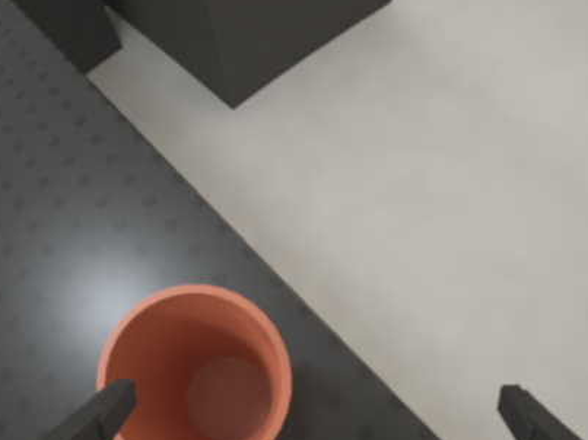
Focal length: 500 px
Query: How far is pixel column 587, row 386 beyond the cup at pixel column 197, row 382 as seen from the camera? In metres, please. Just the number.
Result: 0.636
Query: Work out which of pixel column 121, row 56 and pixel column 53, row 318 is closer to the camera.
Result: pixel column 53, row 318
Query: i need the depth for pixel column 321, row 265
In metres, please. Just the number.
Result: 0.997
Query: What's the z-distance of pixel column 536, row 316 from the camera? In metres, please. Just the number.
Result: 0.927
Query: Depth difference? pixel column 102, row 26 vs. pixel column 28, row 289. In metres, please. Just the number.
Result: 0.939
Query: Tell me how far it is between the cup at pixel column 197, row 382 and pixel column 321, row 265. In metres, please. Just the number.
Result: 0.782
